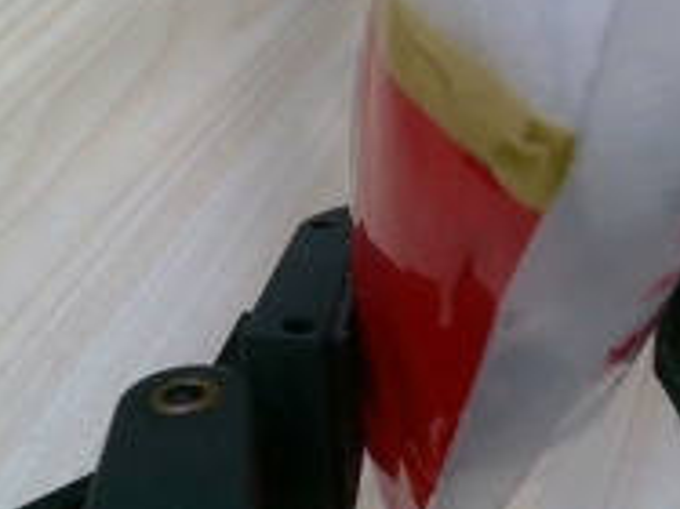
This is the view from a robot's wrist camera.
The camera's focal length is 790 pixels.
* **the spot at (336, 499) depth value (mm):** 84
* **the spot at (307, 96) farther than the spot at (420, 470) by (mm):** 171
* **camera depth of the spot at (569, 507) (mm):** 180
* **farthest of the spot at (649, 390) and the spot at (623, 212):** spot at (649, 390)
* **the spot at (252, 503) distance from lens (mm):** 63
